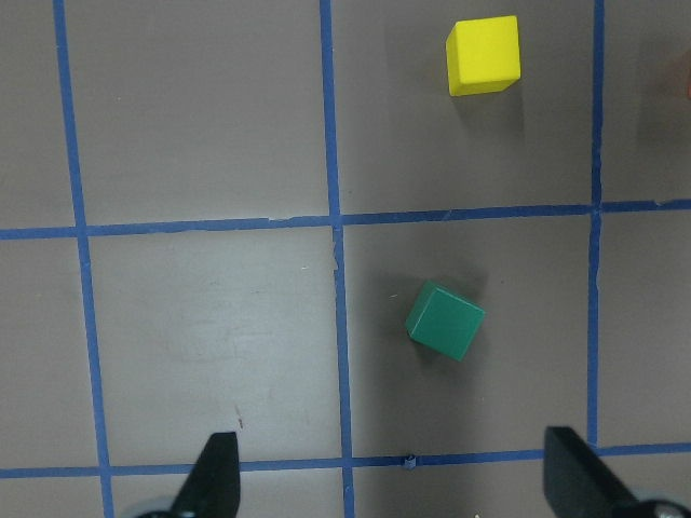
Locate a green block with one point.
(x=445, y=319)

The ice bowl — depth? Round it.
Not in view

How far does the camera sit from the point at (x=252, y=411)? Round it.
Approx. 51 cm

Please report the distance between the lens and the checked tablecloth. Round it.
Not in view

